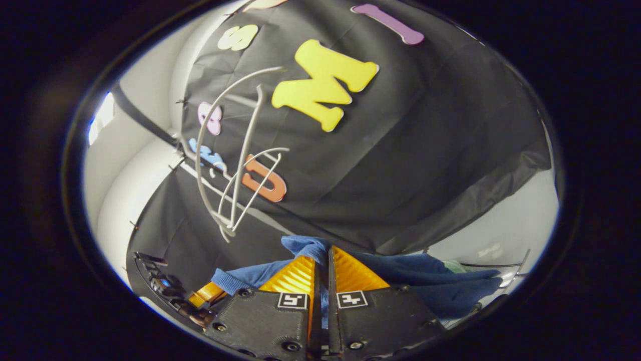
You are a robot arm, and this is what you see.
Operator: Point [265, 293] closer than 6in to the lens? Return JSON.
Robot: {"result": true}
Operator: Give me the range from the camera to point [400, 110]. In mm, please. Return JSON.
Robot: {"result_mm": 463}
